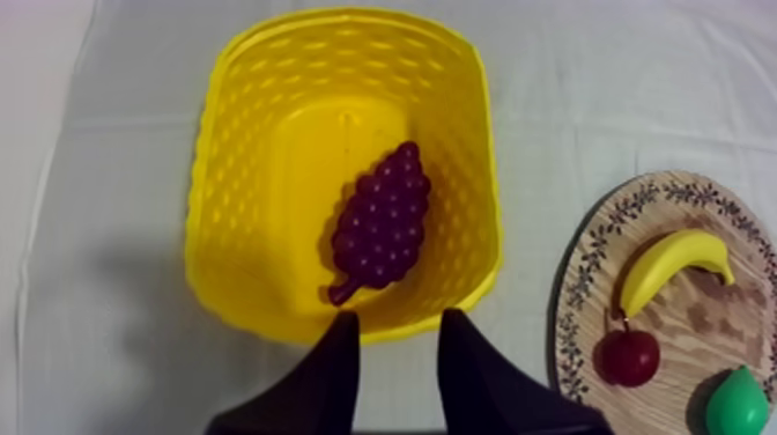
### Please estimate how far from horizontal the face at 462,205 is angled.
78 deg

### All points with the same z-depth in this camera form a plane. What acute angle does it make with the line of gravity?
75 deg

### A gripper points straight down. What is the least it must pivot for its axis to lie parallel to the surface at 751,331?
84 deg

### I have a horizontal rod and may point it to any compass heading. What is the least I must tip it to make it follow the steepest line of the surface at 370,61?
81 deg

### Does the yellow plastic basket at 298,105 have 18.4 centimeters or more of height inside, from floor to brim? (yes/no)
no

